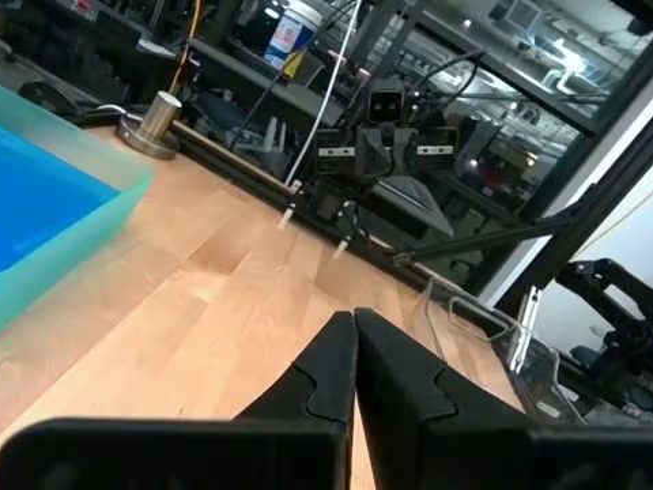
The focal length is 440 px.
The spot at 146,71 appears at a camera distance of 1.94 m.
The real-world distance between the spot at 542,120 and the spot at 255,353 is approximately 3.97 m.
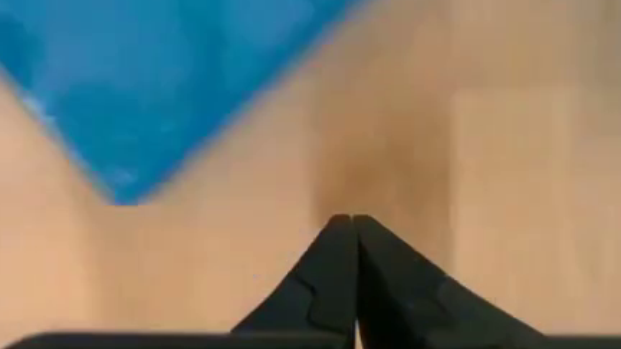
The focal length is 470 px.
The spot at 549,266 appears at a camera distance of 0.16 m.
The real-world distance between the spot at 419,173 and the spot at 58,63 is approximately 0.13 m.
